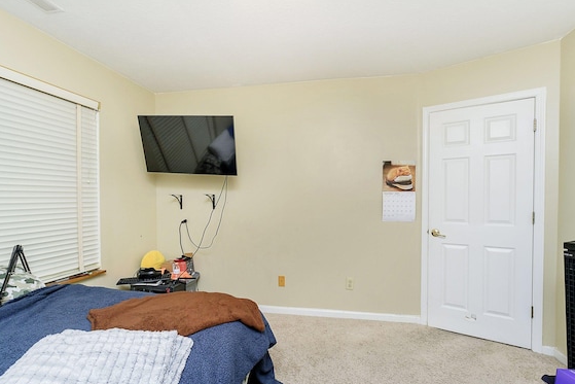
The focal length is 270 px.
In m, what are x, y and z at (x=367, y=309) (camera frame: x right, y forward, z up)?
(0.84, 2.74, -1.21)

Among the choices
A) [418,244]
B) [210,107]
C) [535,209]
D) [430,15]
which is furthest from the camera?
[210,107]

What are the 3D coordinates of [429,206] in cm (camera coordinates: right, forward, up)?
(138, 253, -14)

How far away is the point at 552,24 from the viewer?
1.76 meters

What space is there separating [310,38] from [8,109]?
2.11m

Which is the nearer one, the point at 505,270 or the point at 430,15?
the point at 430,15

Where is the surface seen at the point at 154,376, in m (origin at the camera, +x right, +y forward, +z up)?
(-0.47, 0.99, -0.66)

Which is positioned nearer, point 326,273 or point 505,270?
point 505,270

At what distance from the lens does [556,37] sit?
192cm

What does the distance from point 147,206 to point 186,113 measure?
114cm

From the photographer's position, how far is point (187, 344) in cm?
121

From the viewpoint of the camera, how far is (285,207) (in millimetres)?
2941

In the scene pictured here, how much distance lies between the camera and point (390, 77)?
2646 mm

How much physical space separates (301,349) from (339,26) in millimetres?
2489

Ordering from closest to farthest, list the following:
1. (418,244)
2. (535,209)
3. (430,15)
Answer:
(430,15) < (535,209) < (418,244)

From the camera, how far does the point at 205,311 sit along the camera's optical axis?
151 cm

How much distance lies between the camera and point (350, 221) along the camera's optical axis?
2782 mm

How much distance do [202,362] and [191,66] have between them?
2.40 metres

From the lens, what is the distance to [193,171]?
2.86 m

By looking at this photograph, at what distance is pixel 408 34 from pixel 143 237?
10.4ft

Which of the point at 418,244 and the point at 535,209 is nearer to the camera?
the point at 535,209

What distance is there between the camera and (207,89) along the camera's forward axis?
3.11 metres

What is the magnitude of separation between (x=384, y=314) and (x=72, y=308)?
8.30 feet
